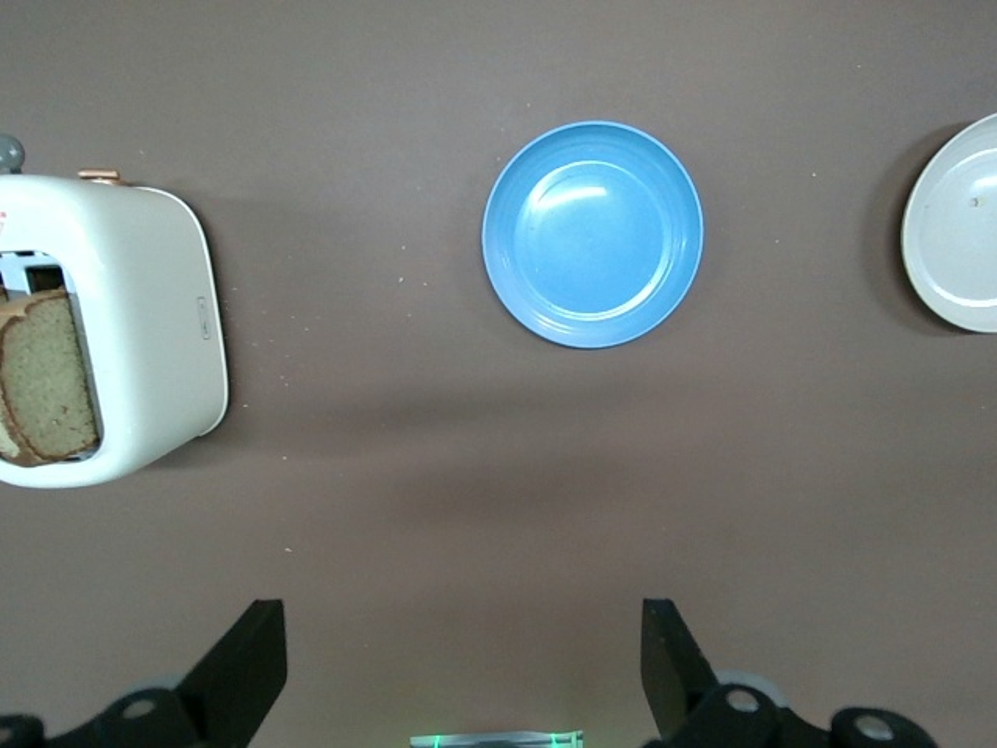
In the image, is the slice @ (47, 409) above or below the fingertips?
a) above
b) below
a
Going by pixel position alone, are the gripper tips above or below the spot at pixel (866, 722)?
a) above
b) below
a
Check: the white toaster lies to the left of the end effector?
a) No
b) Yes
b
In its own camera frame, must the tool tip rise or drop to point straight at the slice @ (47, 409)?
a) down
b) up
b
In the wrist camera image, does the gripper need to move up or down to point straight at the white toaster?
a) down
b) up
b
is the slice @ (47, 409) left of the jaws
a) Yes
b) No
a
